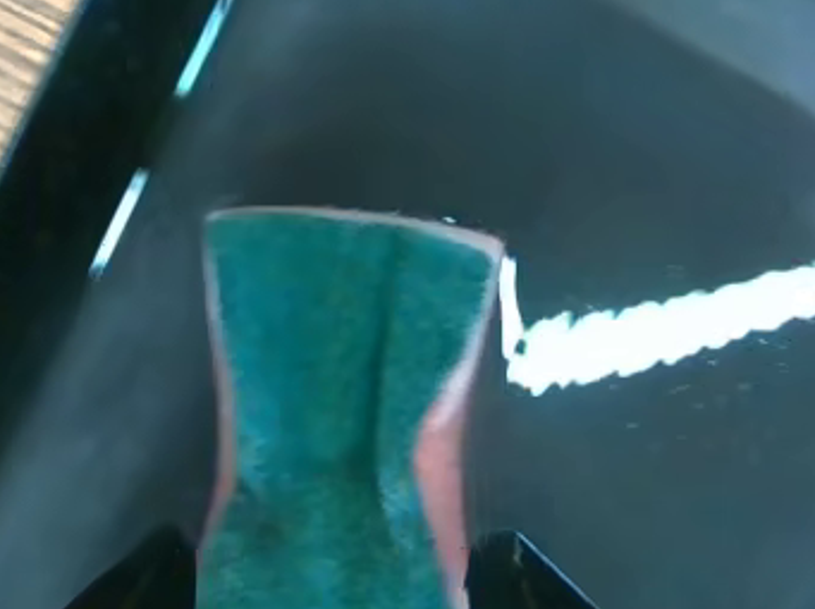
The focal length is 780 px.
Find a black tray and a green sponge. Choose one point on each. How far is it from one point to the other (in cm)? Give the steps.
Black tray: pixel (589, 56), depth ≈ 15.5 cm
Green sponge: pixel (350, 292), depth ≈ 13.2 cm
Gap in the image plane ≈ 6.8 cm
Depth gap = 15.5 − 13.2 = 2.3 cm
Straight-line distance = √(gap in the image plane² + depth gap²) = √(6.8² + 2.3²) = 7.2 cm
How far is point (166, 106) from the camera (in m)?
0.162
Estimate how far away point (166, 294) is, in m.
0.165
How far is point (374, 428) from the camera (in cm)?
13.4
